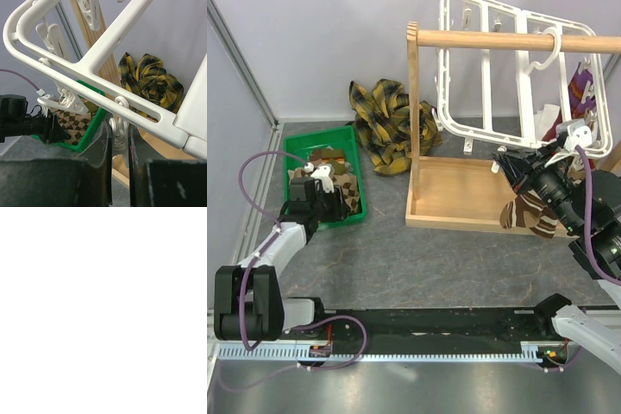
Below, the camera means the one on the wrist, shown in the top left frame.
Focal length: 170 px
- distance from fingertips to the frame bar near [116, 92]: 42 mm
